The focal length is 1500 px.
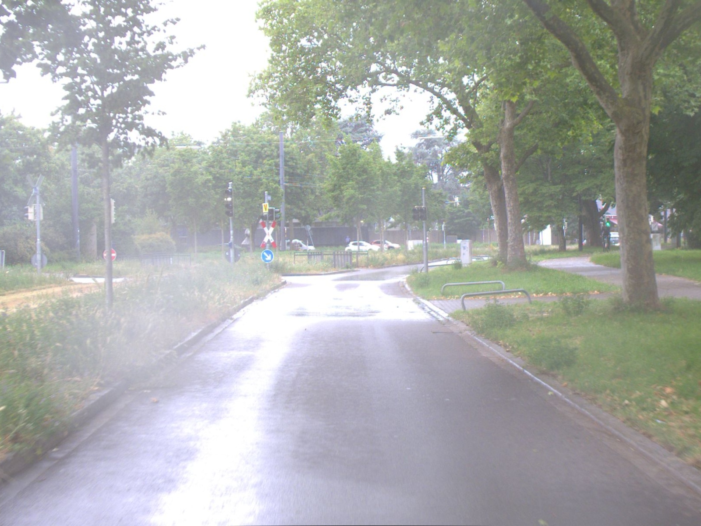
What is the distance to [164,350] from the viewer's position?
57.8ft

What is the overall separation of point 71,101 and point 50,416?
426 inches

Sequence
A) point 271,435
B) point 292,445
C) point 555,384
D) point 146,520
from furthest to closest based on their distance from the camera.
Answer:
point 555,384
point 271,435
point 292,445
point 146,520

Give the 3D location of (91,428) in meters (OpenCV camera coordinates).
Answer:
(-2.07, 1.31, 11.97)

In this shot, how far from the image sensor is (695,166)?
54.5 meters

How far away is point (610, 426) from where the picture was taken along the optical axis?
40.8ft

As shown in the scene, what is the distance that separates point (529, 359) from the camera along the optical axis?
62.1 ft

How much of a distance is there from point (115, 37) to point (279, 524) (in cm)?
1301

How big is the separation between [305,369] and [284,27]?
1404 inches

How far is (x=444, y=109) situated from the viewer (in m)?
56.0

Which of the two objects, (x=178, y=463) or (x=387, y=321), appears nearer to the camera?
(x=178, y=463)

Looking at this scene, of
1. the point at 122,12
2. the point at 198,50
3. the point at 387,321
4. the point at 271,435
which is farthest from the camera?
the point at 387,321

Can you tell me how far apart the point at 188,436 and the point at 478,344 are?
10.8 metres

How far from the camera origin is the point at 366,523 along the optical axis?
26.6 feet

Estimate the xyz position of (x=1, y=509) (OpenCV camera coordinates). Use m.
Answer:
(-1.98, 1.38, 8.50)

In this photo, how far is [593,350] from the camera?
1906 centimetres

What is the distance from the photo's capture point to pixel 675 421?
1216 centimetres

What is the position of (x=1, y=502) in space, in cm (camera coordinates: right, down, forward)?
(-201, 137, 863)

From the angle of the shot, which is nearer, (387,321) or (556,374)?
(556,374)

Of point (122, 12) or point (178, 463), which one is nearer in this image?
point (178, 463)

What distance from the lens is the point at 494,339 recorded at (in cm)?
2268

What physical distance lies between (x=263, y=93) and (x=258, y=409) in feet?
133

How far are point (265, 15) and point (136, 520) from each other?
153ft
